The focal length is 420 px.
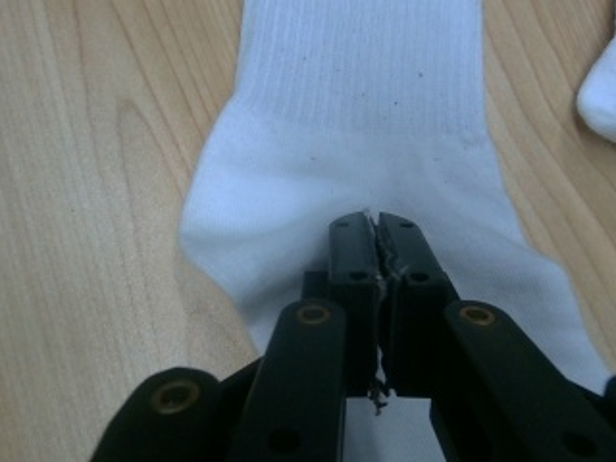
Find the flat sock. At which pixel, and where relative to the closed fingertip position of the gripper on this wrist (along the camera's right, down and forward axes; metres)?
(355, 116), offset (-0.001, -0.040, 0.003)

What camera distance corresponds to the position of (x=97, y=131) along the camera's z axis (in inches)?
4.51

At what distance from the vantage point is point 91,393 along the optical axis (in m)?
0.10

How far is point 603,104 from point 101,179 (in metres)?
0.14

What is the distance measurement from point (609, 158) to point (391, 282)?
0.09 meters

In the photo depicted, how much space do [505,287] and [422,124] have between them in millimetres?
50

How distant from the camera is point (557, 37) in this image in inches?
5.05

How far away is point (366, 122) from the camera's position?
115 millimetres

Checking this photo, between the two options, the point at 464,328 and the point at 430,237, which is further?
the point at 430,237

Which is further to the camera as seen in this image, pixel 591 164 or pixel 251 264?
pixel 591 164

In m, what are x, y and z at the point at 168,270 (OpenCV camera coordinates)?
(-0.036, 0.010, 0.110)

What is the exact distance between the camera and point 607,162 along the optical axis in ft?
0.40

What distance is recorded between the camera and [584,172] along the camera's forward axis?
0.12m

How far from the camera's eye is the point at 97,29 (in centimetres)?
11.9

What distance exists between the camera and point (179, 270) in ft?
0.36

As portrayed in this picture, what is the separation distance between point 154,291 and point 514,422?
0.09 meters

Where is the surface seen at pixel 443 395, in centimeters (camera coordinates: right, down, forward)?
(2.4, 2.9, 7.3)

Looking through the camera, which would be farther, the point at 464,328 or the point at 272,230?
the point at 272,230
